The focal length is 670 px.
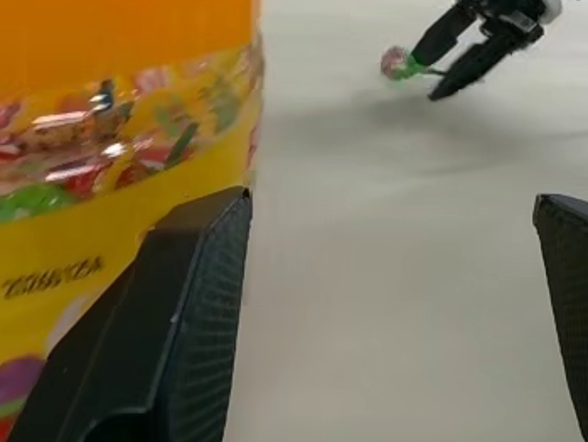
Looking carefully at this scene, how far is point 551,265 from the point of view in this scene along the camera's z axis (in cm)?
9.8

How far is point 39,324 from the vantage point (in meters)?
0.133

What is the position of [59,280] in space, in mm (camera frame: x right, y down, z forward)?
(-44, 11, 130)

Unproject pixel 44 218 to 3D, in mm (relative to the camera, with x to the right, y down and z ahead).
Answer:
(-44, -1, 122)

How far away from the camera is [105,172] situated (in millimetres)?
126

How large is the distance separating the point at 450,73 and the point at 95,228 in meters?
0.399

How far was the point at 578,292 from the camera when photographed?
8.5cm

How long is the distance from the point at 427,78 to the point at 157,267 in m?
0.484

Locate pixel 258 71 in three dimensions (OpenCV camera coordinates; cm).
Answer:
(-0.9, -3.7, 16.3)

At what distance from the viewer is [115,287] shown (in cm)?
7.4

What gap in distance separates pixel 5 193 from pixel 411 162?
336 millimetres

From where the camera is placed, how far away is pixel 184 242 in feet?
0.261

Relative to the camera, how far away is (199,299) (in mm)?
72

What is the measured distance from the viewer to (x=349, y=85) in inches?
19.89

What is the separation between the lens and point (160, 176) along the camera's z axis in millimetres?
136

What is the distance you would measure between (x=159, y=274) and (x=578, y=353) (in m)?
0.053

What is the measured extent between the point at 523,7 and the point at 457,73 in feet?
0.229
